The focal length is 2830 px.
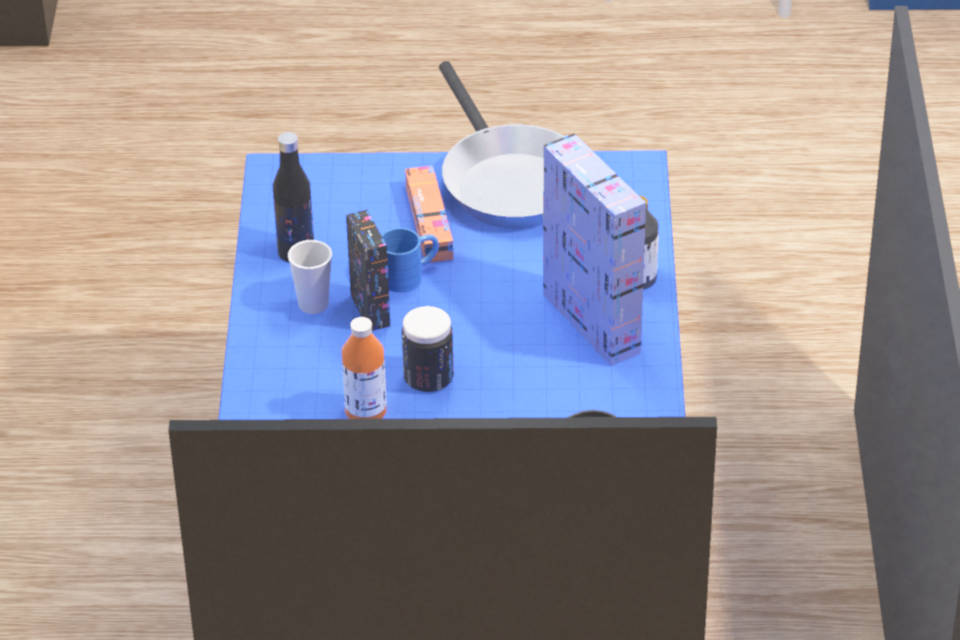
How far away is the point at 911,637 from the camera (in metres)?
4.413

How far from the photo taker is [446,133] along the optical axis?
577.5cm

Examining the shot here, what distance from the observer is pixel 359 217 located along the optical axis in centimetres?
435.6

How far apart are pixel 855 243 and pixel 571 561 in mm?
1775

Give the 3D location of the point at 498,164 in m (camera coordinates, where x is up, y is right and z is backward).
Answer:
(0.258, 0.031, -4.708)

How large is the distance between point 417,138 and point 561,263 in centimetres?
145.0

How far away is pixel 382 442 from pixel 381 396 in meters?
0.488

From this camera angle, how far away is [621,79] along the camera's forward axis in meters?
5.902

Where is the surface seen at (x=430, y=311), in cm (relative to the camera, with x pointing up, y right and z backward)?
(1.3, -7.5, -426.9)

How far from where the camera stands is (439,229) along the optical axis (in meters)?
4.528

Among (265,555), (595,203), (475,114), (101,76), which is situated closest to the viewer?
(265,555)

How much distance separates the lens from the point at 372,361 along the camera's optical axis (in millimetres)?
4177

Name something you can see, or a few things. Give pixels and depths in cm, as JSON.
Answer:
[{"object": "cup", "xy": [311, 275], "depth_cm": 437.7}, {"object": "bottle", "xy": [291, 198], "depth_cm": 444.3}]

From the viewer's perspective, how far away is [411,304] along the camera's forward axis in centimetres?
445.5

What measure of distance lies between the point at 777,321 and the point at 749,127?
0.593 metres

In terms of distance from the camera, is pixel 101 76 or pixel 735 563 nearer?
pixel 735 563

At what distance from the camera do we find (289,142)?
4.393 m

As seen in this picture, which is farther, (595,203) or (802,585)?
(802,585)
